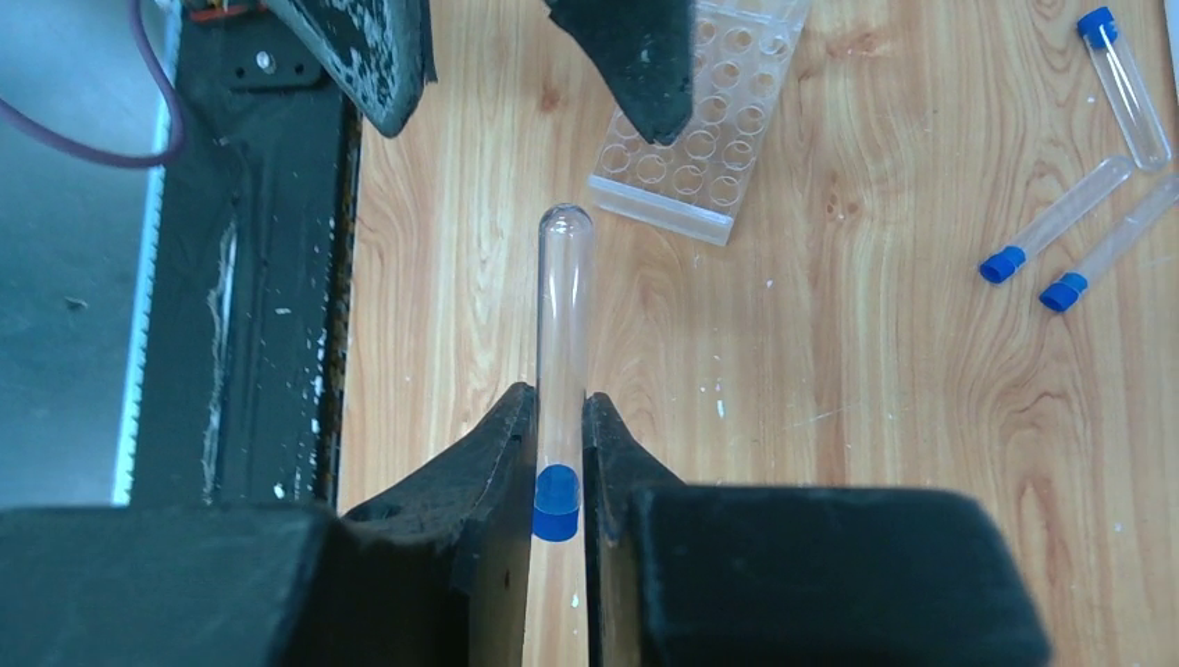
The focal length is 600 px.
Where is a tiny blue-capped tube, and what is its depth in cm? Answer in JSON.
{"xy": [1107, 177], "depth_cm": 29.2}
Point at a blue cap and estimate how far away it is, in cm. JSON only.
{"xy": [1058, 298], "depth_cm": 28.0}
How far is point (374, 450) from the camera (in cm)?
33.6
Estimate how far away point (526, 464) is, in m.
0.117
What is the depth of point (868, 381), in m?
0.300
